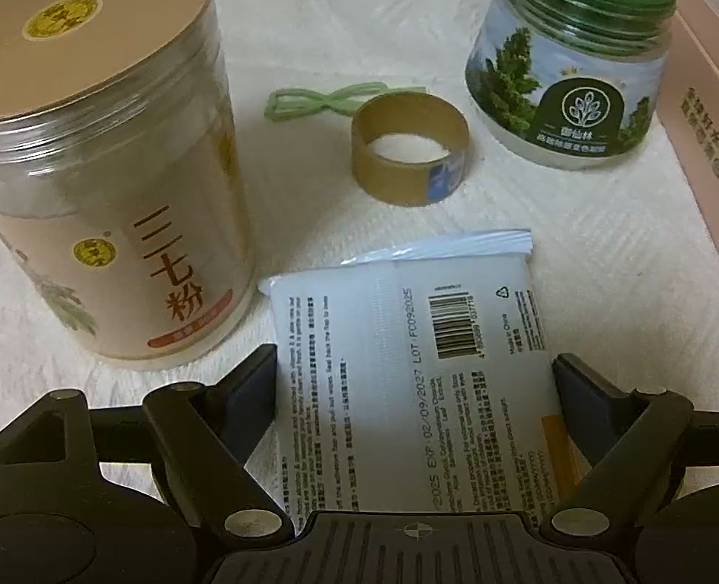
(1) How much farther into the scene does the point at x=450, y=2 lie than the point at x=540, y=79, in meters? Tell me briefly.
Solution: 0.07 meters behind.
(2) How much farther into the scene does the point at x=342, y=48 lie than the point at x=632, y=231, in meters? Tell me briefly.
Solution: 0.05 meters behind.
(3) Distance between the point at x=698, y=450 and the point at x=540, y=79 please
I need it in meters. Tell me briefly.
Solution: Around 0.14 meters, point to point.
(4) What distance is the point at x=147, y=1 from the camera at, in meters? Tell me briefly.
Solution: About 0.10 meters.
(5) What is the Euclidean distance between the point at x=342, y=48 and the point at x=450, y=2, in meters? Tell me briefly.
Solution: My estimate is 0.06 meters.
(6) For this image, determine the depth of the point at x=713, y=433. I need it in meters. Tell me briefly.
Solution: Roughly 0.08 meters.
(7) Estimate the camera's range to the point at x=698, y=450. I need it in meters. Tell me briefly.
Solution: Estimated at 0.08 meters.
